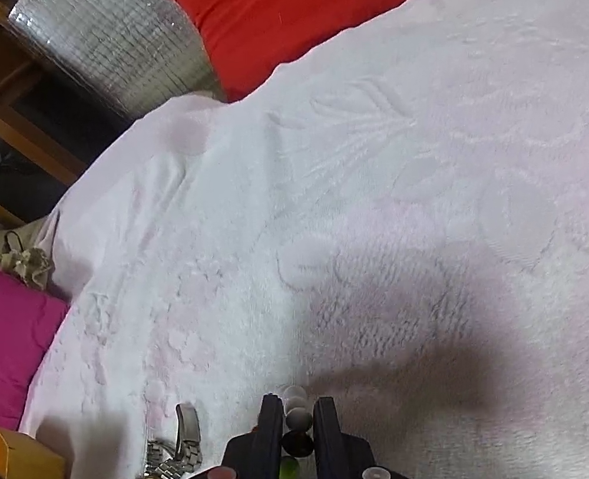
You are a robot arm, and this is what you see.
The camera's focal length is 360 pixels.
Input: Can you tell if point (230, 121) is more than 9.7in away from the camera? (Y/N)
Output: Y
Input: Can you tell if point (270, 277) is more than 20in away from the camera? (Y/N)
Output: N
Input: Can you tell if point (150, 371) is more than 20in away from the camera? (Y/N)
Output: N
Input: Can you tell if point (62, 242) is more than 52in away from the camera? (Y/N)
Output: N
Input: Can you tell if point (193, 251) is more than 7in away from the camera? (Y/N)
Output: Y
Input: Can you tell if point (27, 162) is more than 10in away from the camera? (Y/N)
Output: Y
